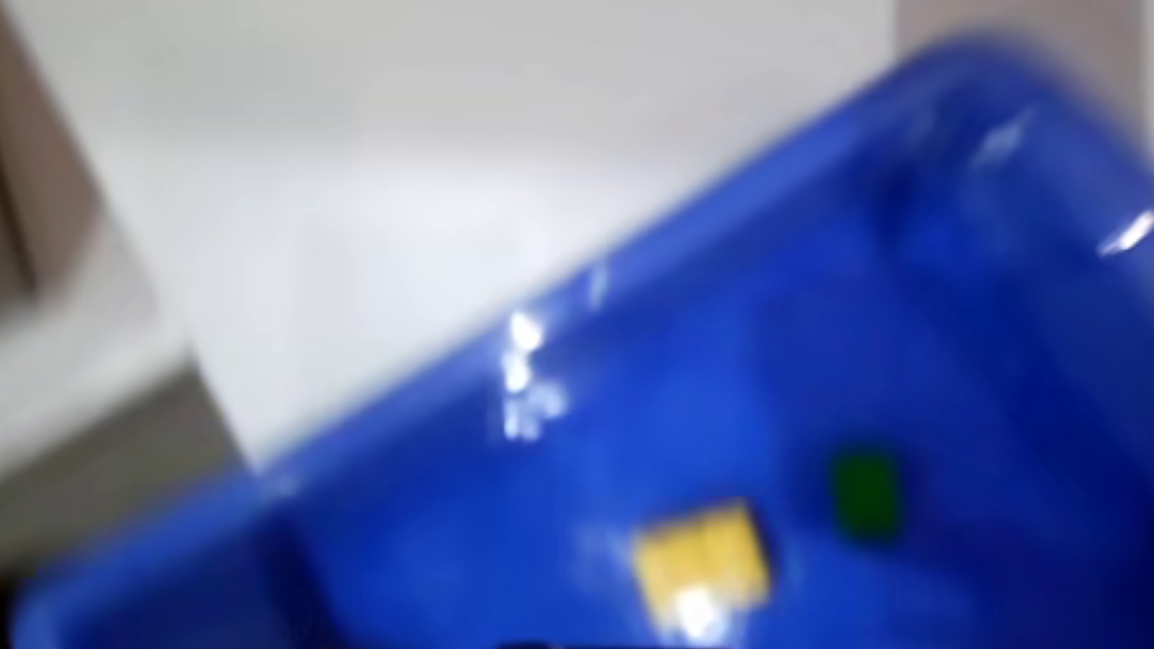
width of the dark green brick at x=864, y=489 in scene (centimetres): 1.4
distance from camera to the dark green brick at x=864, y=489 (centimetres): 18.0
